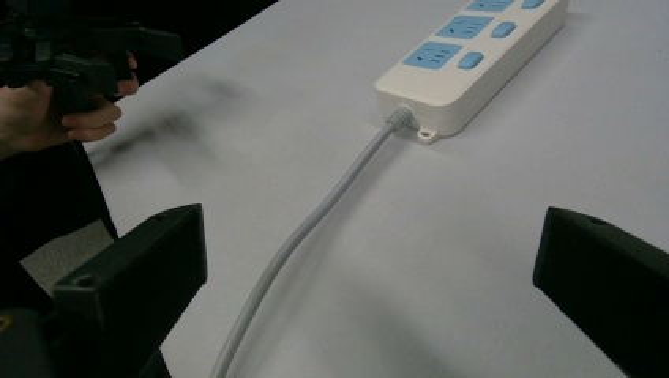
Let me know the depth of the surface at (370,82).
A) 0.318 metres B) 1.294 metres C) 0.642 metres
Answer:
A
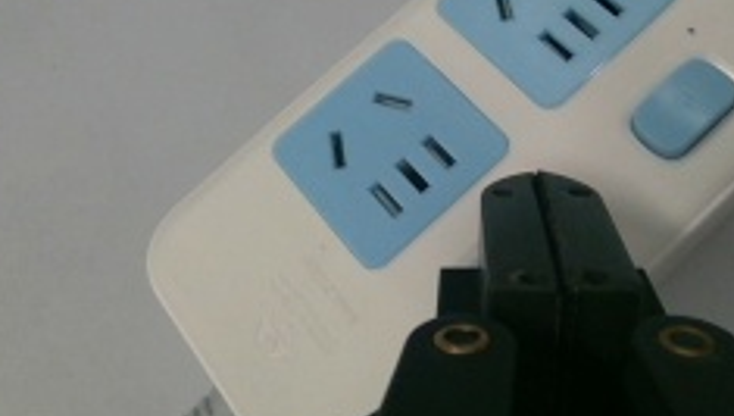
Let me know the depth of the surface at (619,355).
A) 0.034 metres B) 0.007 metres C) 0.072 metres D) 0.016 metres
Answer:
C
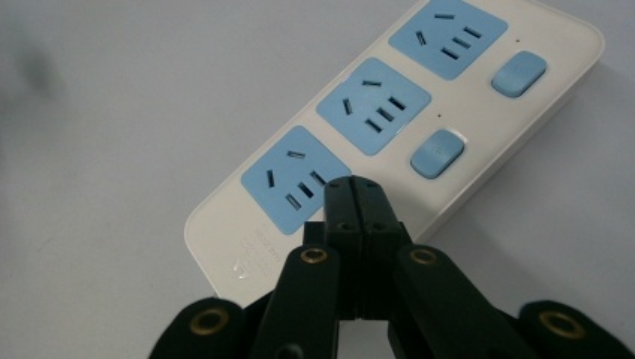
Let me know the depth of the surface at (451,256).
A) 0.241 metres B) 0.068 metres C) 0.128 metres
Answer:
C
